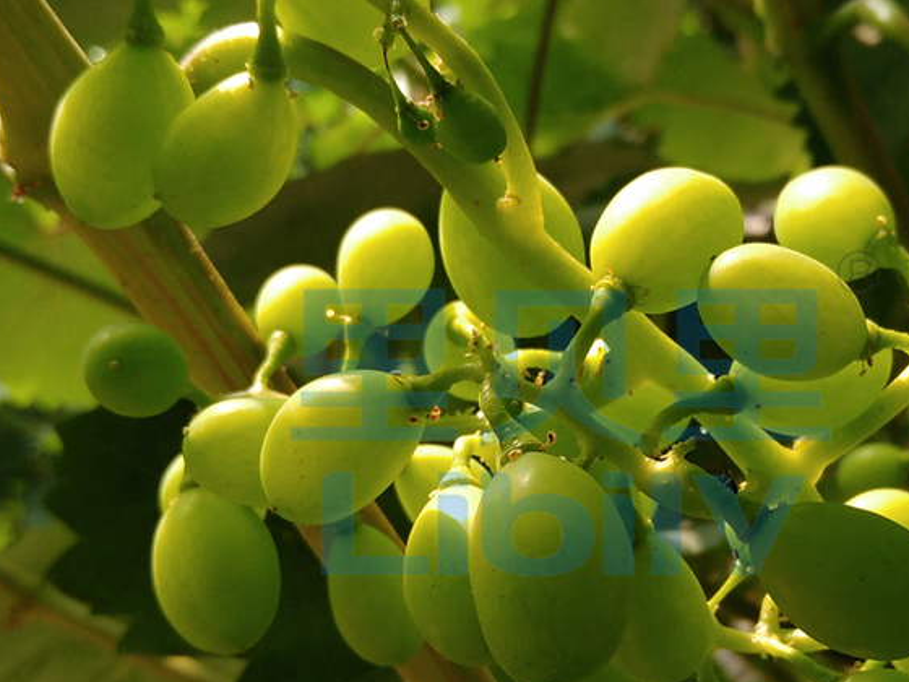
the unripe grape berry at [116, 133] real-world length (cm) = 2
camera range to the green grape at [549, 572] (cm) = 13
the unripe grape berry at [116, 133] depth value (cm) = 15
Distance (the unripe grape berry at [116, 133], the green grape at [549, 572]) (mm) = 60
